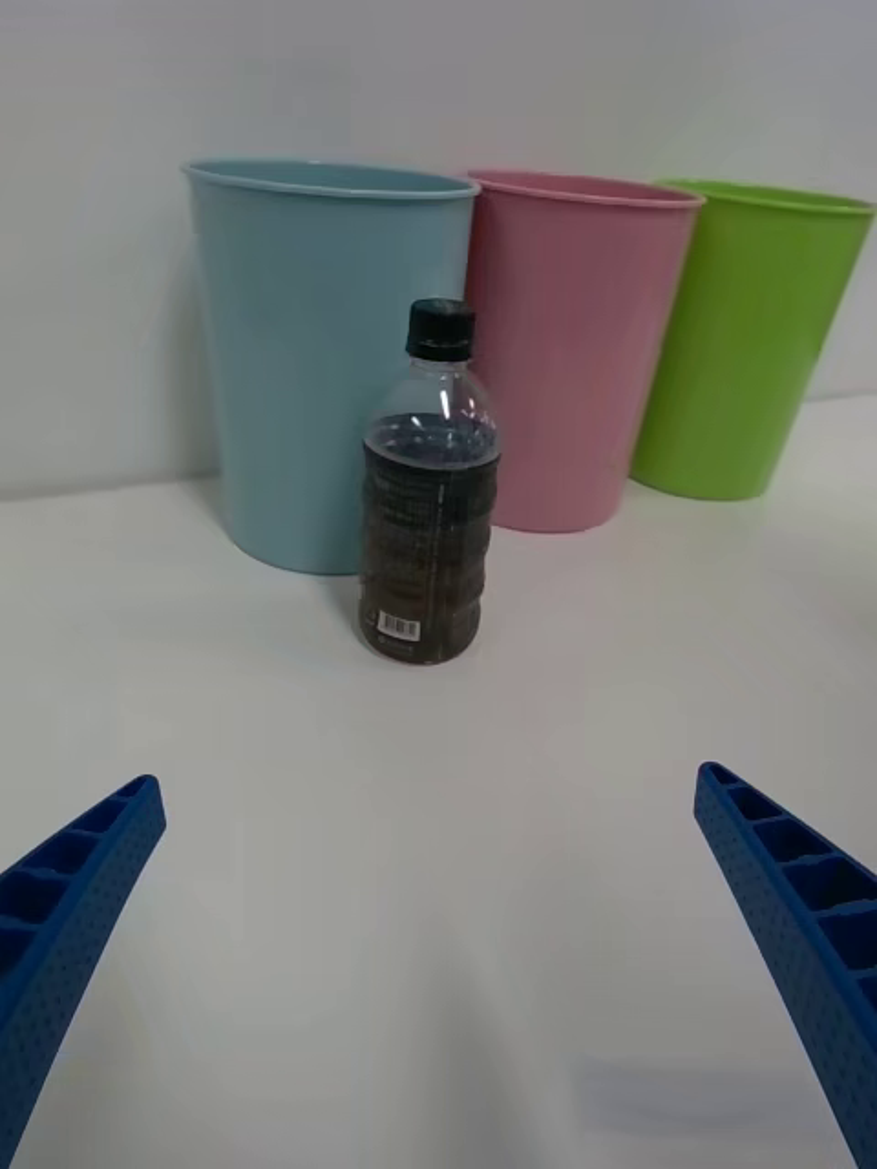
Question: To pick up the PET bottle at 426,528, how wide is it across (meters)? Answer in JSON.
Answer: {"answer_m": 0.064}

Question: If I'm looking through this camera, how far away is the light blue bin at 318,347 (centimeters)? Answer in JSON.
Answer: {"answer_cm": 38.1}

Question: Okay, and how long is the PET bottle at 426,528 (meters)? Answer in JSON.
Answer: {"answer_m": 0.186}

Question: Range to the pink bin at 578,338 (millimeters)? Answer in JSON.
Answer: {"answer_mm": 450}

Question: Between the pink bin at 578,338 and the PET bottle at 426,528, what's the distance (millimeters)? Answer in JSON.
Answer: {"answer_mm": 190}

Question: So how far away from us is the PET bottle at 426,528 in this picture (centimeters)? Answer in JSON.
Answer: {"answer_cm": 34.6}

